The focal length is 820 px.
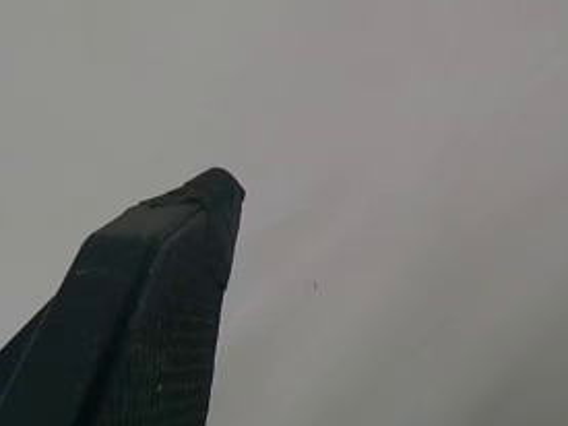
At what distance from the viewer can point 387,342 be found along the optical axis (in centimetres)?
16.4

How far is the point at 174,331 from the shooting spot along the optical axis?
80mm

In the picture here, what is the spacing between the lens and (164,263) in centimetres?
7.8

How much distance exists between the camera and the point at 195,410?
0.280 feet

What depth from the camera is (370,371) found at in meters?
0.16

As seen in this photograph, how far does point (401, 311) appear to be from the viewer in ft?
0.55

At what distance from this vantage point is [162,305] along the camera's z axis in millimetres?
77
